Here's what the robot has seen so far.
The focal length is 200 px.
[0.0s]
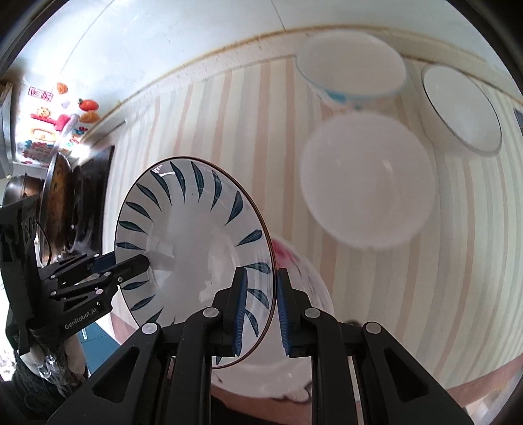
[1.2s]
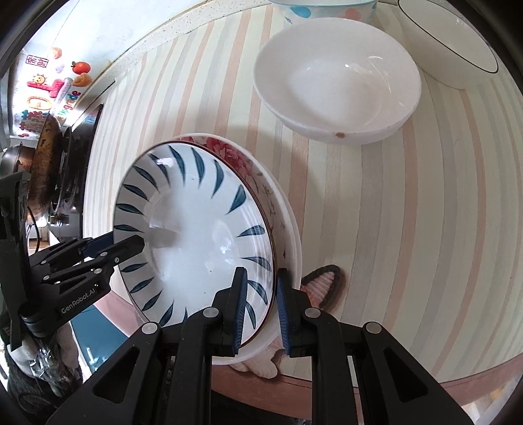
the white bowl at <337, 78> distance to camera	5.5 in.
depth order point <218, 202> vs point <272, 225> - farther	Point <218, 202>.
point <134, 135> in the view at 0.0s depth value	13.2 in.
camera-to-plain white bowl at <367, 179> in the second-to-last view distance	6.6 in.
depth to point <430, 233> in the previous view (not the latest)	6.0 in.
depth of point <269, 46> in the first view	8.1 in.
